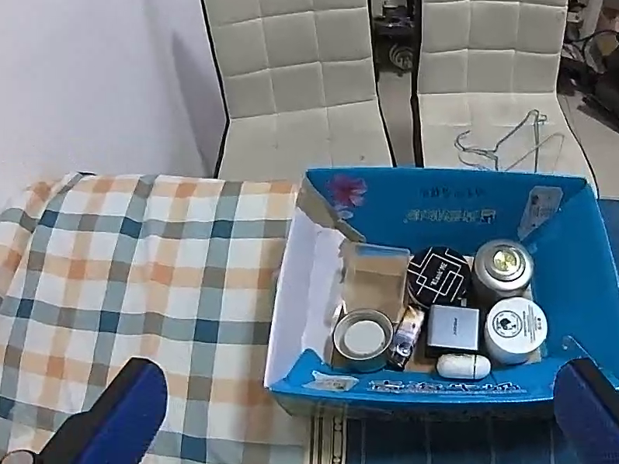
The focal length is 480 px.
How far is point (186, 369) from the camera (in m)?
0.51
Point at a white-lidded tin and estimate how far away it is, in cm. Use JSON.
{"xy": [518, 327], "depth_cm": 47.4}
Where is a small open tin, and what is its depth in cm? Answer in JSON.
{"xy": [363, 339], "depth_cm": 49.2}
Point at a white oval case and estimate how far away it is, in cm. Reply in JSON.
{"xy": [464, 366], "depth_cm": 45.4}
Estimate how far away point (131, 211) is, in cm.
63.4
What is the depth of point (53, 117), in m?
0.71
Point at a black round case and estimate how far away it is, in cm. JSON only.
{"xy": [440, 277], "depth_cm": 53.2}
